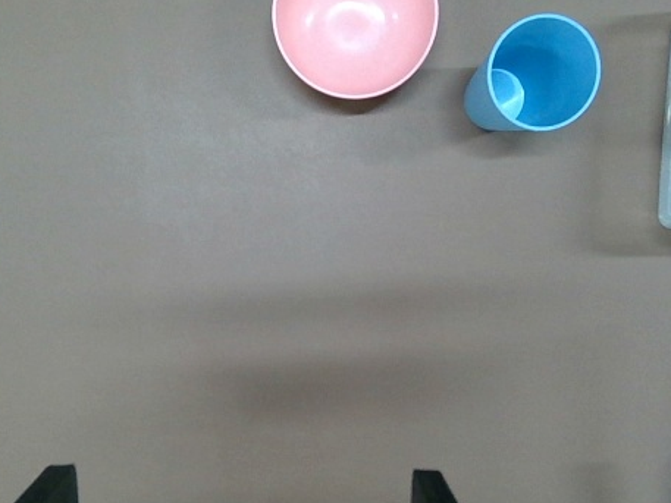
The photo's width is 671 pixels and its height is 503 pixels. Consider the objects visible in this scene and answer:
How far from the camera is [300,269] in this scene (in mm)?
538

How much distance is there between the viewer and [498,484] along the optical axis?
0.57 m

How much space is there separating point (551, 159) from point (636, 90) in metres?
0.10

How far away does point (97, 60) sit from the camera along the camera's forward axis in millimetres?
510

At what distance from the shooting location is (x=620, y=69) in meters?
0.55

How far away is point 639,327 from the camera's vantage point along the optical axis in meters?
0.57

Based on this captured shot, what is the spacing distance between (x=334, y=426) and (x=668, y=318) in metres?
0.34

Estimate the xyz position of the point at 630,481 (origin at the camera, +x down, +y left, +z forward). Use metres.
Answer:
(0.230, -0.293, 0.579)

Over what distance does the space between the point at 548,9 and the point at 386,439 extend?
1.402 feet

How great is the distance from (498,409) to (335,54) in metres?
0.37

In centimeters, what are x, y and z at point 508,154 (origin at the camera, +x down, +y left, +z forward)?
(-8.9, -15.9, 54.4)

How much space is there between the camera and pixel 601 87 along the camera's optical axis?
1.792 ft

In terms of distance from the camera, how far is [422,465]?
562 millimetres

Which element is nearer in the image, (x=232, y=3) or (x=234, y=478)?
(x=232, y=3)

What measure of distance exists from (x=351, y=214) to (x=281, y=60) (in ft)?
0.51

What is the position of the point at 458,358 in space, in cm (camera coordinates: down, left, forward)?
(10.4, -11.8, 55.6)

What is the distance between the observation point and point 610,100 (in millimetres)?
547

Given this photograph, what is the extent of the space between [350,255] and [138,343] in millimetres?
220

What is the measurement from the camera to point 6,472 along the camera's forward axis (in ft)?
1.75

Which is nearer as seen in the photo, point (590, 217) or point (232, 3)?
point (232, 3)
